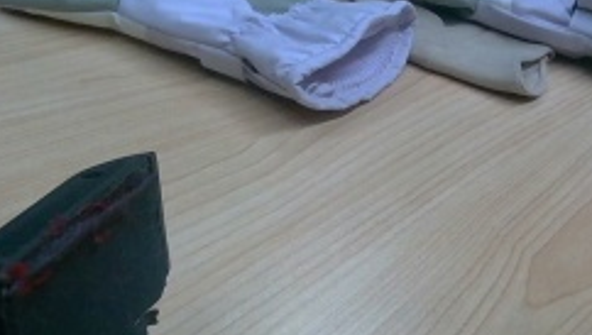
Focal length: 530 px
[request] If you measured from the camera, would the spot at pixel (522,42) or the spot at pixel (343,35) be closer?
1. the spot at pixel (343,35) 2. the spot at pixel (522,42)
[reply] 1
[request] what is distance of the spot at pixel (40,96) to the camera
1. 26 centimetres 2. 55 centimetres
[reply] 1
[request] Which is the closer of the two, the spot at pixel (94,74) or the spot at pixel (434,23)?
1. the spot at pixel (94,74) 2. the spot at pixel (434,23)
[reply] 1
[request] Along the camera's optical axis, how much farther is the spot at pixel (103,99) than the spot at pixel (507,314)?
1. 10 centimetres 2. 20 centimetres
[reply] 1
